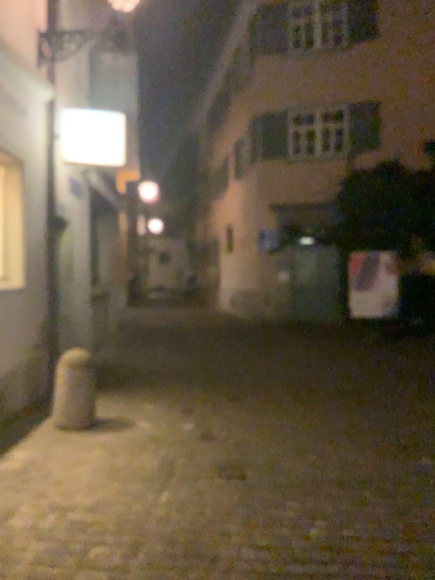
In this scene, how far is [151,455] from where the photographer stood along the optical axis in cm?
391

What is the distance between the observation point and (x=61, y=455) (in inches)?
150

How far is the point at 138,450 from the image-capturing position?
3982mm

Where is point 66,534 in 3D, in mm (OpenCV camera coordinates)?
(-831, 1383, 2740)

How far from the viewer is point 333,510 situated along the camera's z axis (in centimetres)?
315

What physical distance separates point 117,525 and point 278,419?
8.05 ft

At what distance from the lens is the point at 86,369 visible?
4582 mm

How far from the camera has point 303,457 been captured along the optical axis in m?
4.00

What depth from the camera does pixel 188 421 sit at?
4.81m

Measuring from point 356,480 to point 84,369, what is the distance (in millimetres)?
2508

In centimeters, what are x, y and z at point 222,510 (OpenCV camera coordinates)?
(3, 140, 308)

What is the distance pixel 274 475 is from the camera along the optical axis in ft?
11.9

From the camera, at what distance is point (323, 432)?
4641 mm

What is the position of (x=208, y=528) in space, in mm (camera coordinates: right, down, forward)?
(-47, 1401, 2854)
